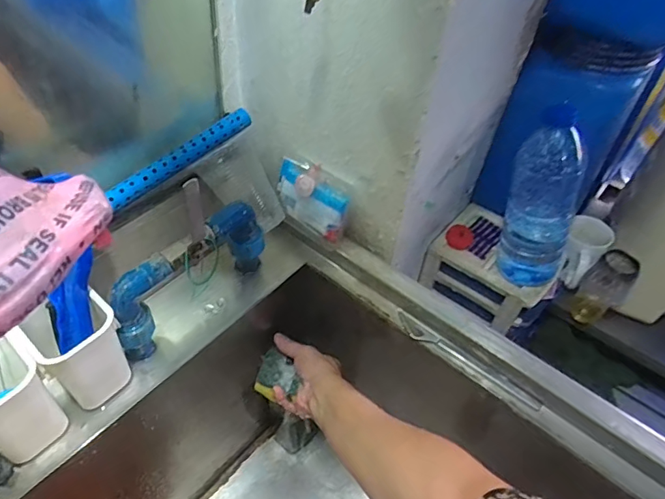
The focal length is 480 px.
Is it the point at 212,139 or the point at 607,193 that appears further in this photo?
the point at 607,193

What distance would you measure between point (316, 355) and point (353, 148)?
0.260 metres

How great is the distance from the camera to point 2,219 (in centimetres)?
9.4

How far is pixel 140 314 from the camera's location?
462 mm

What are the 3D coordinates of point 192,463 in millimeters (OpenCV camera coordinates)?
(-239, 361, 796)

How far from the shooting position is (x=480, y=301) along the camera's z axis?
29.73 inches

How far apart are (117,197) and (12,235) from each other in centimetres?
45.0

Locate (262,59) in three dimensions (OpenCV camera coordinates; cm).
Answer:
(-8.5, -22.5, 55.4)

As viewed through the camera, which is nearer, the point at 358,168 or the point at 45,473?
the point at 45,473

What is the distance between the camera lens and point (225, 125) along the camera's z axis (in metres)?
0.576

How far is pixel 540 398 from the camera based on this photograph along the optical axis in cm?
50.8

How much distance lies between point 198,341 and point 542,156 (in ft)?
1.479

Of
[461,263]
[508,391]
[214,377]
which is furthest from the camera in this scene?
[214,377]

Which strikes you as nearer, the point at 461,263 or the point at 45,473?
the point at 45,473

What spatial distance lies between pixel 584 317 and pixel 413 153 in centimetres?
57.2

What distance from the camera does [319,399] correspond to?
54.4 centimetres

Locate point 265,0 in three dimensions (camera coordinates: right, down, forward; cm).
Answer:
(-7.4, -26.8, 50.2)

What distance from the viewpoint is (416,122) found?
18.55 inches

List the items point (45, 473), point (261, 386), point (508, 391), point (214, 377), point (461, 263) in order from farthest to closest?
point (214, 377) > point (461, 263) > point (261, 386) > point (508, 391) > point (45, 473)

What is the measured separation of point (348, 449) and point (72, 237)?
1.368 feet

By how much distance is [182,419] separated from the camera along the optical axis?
819 mm

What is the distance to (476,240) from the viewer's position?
775 millimetres

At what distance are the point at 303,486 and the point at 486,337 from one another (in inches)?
18.73
